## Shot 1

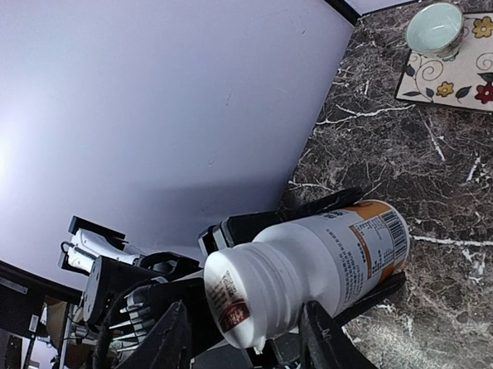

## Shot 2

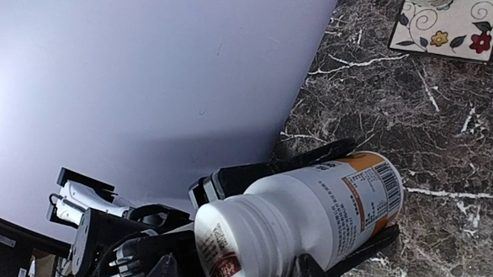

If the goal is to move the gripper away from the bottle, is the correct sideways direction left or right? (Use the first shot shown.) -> Left.
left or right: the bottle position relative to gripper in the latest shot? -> Right.
